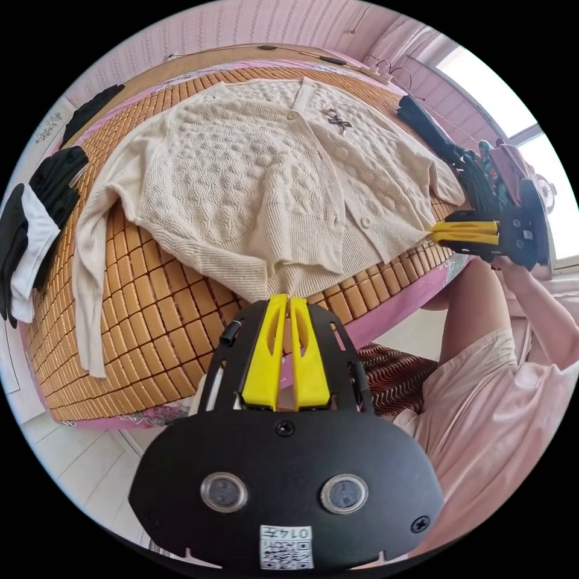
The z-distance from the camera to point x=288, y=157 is 19 cm.
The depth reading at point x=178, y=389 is 17 cm.
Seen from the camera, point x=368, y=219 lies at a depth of 21 cm.
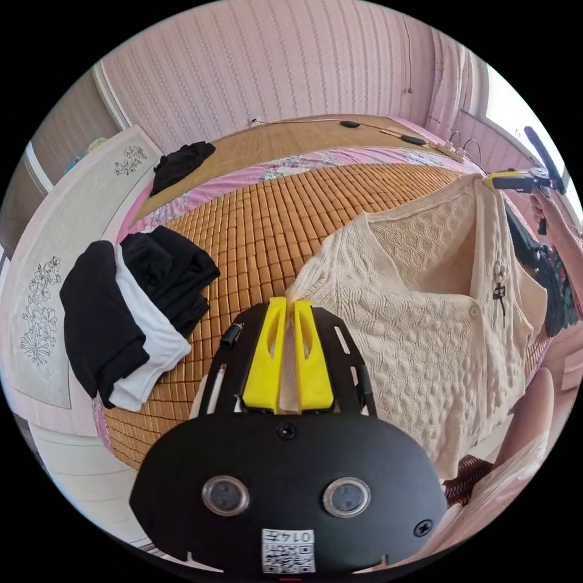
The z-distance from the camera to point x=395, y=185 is 45 cm.
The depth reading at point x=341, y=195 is 44 cm.
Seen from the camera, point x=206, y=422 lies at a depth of 5 cm.
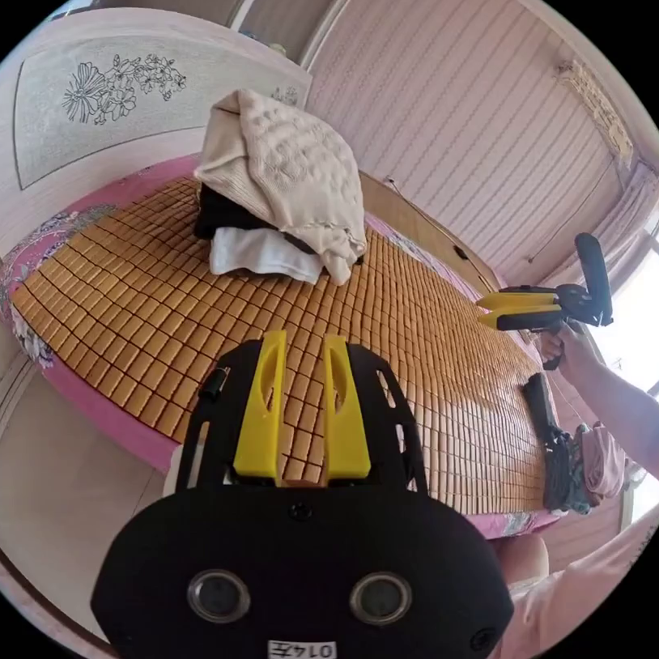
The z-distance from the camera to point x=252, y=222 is 29 cm.
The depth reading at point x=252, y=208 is 27 cm.
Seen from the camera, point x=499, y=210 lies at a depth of 155 cm.
